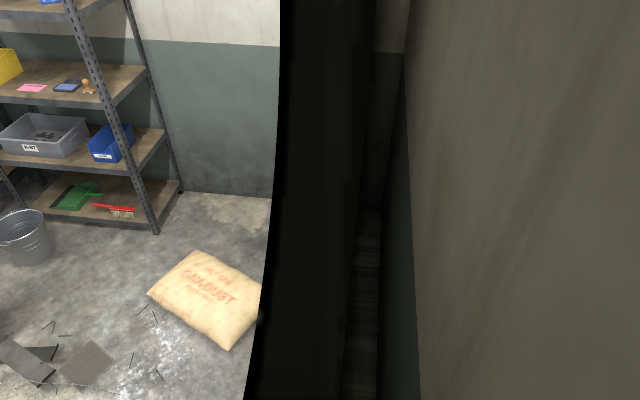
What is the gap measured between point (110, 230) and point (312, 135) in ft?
9.770

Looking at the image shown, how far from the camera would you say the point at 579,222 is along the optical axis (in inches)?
11.26

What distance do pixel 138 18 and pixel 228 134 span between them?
0.793 m

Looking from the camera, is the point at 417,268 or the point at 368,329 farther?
the point at 368,329

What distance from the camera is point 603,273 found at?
253 mm

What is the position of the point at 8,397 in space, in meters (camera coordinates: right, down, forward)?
(-1.436, 0.911, 1.864)

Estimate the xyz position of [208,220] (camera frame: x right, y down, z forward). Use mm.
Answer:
(-754, 139, 2733)

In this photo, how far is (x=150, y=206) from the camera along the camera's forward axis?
98.15 inches

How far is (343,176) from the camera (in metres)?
0.085

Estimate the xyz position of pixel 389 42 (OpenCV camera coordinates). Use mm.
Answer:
(355, -805, 2065)

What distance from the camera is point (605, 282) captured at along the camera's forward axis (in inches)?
9.86

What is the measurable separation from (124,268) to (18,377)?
712 millimetres

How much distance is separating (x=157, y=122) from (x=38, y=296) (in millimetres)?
1214

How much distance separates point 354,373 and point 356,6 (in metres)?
2.077

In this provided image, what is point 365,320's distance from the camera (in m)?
2.167

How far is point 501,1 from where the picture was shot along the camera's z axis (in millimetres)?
512

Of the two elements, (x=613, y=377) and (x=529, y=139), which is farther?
(x=529, y=139)

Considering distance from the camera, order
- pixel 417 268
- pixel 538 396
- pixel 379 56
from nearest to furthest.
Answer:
pixel 538 396 < pixel 417 268 < pixel 379 56

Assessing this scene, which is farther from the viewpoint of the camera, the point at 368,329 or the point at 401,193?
the point at 368,329

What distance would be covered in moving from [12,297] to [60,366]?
0.608 m

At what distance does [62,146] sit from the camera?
233.0 centimetres

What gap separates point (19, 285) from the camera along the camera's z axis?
233.1 centimetres

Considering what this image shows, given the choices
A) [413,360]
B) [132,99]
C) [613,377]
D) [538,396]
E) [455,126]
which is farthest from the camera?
[132,99]
